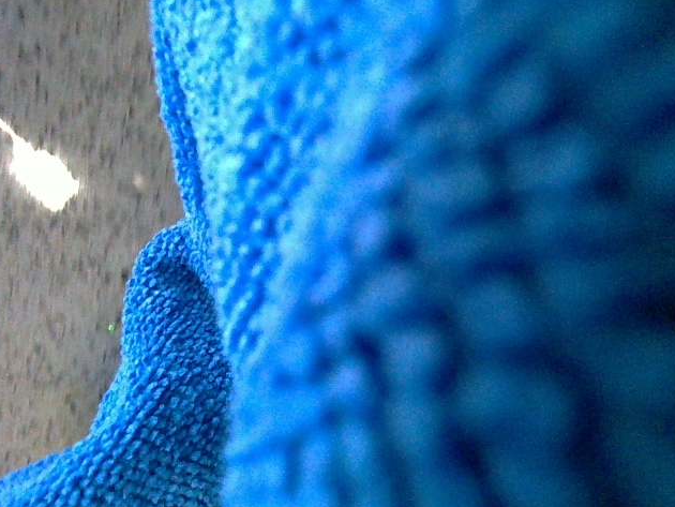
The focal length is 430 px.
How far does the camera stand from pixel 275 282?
0.174 ft

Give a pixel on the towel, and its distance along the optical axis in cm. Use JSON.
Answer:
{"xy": [422, 253], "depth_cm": 4.8}

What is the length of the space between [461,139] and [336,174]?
0.049ft

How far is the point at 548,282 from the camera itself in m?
0.04

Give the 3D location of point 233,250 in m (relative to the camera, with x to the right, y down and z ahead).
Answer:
(-0.013, 0.000, 0.055)

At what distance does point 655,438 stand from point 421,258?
2.8cm

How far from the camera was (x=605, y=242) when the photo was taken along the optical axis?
0.04 m

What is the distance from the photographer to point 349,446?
0.04 m

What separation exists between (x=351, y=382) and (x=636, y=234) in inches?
1.32

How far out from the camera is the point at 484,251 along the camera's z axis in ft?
0.15

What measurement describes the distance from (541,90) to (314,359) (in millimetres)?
40

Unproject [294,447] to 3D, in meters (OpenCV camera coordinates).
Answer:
(-0.005, 0.022, 0.048)

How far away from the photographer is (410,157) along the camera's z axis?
5.0cm

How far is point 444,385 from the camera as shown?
44 mm

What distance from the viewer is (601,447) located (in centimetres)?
4.0
